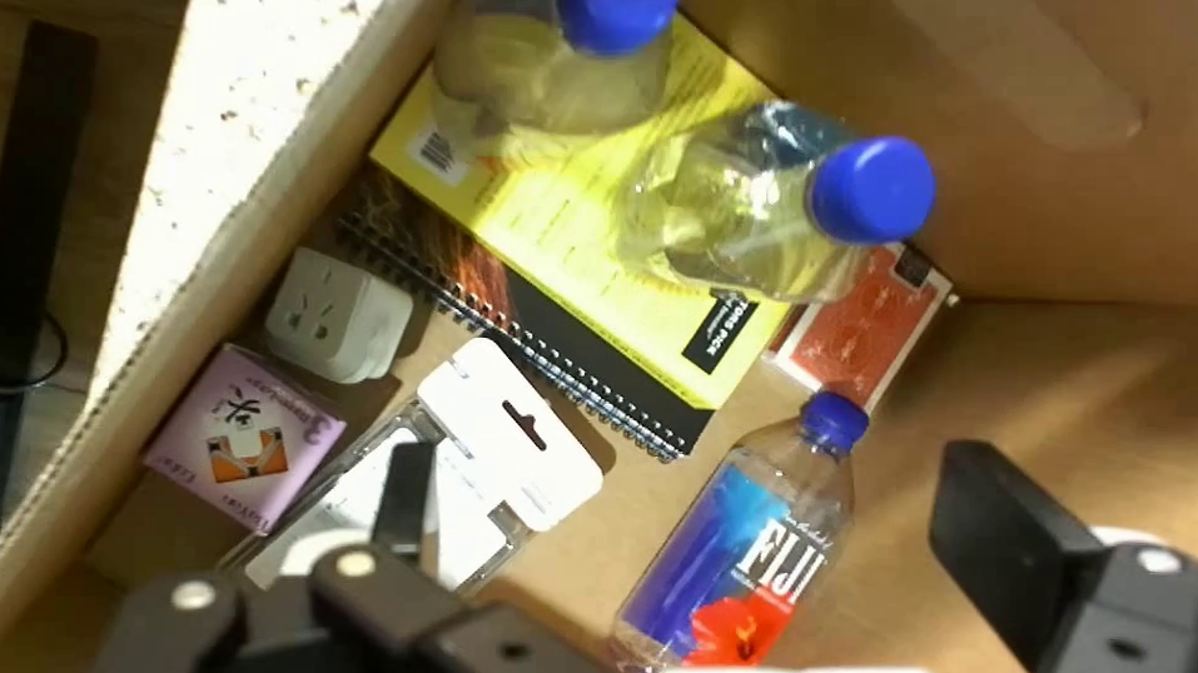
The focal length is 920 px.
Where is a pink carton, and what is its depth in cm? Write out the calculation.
Location: (247, 437)
Endpoints: (201, 500), (288, 379)
Size in the image = sqrt((288 - 201)^2 + (500 - 379)^2) = 149 px
Actual size ≈ 6.3 cm
Depth = focal length * actual size / size in the image = 920 * 6.3 / 149 = 38.9 cm
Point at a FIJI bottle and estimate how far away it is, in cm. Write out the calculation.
Location: (735, 549)
Endpoints: (693, 503), (810, 582)
Size in the image = sqrt((810 - 693)^2 + (582 - 503)^2) = 141 px
Actual size ≈ 6.8 cm
Depth = focal length * actual size / size in the image = 920 * 6.8 / 141 = 44.4 cm
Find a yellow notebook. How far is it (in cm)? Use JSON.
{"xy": [578, 224], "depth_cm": 42.3}
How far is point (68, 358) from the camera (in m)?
1.201
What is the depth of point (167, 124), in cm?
42.8
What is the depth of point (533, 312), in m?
0.444
